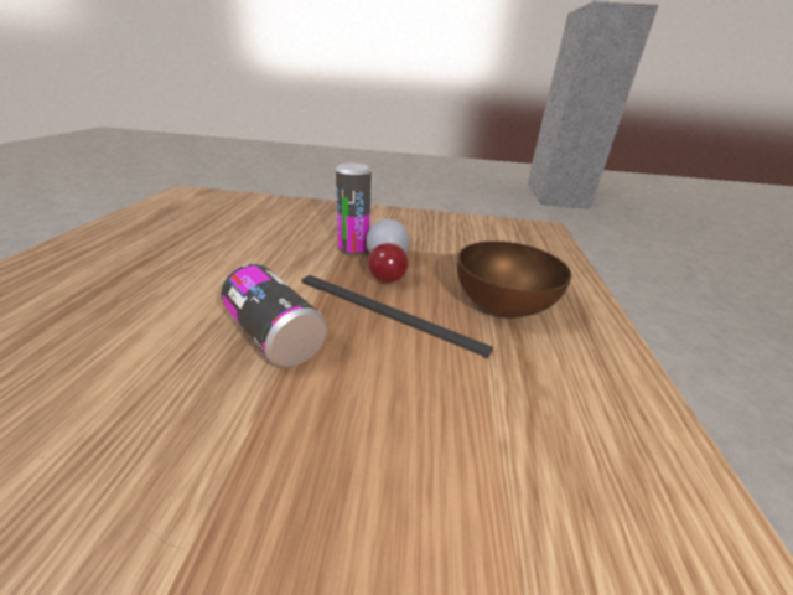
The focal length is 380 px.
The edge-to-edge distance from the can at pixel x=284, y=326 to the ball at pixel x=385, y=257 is 12.3cm.
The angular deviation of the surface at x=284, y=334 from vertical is 1°.
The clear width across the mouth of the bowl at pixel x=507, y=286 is 13.4cm.
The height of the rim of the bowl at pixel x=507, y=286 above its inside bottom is 5.8cm.
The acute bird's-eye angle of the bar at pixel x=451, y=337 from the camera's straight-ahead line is 60°.
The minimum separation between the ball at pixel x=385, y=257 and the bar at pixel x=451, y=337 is 3.7cm.
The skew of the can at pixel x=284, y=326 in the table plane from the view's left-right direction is 49°.
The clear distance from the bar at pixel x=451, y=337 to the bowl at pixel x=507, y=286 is 4.6cm.
